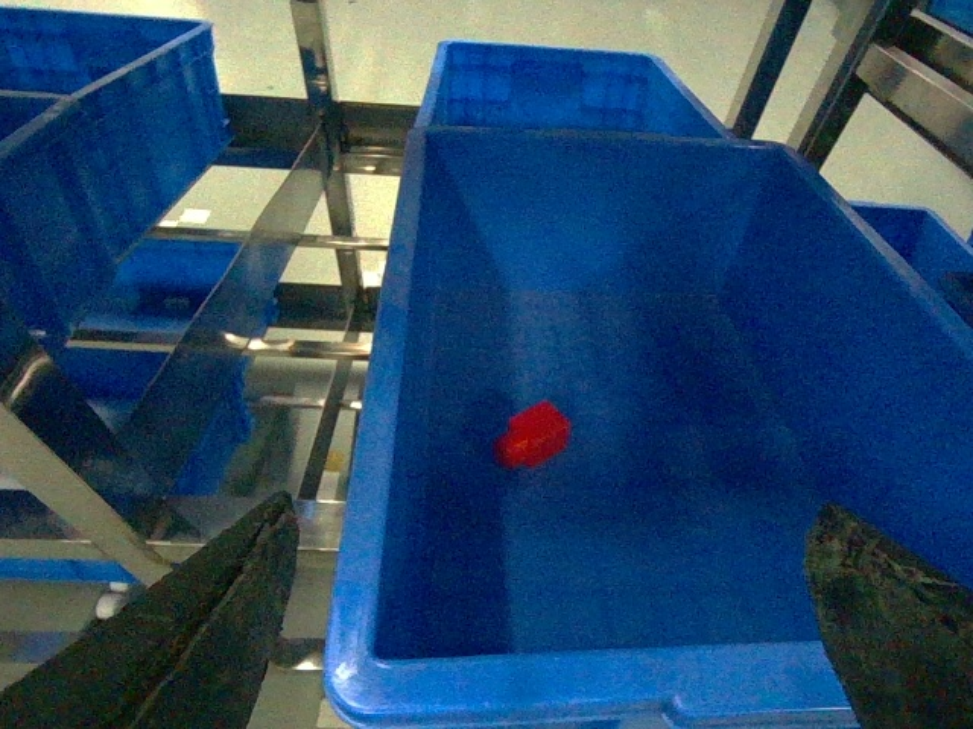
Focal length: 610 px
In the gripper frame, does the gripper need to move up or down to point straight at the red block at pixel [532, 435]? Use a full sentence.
In the gripper's frame, pointing straight at the red block at pixel [532, 435] requires the gripper to move down.
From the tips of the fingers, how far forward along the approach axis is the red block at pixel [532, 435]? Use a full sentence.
In the pointing direction, the distance still to close between the jaws and the red block at pixel [532, 435] is 30.4 centimeters.
